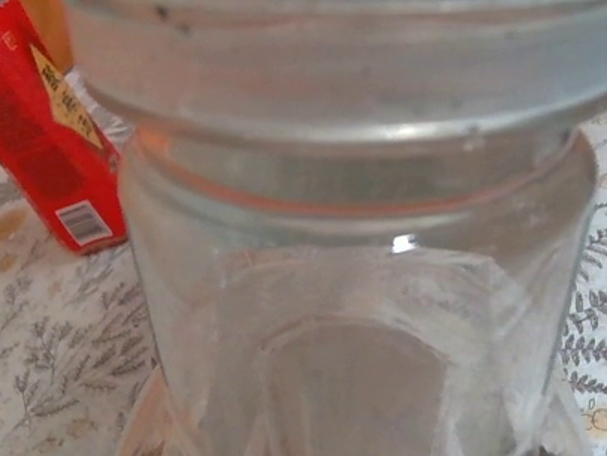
Question: How much further from the lens than point (543,358) is point (14,187)?
Answer: 29.6 cm.

Question: Check which of point (9,141) and point (568,355) is farther from the camera.
Answer: Point (9,141).

Question: Say the depth of point (586,112).
Answer: 36.8 cm.

Question: Say the depth of point (582,160).
Answer: 33.1 cm.

Question: Report the depth value at point (97,220).
Answer: 39.5 cm.

Question: What's the length of the vector from point (582,160) to point (97,220)?
Answer: 30.6 cm.

Question: What is the true 3D distance from point (586,112) to point (14,187)?
Answer: 47.4 cm.

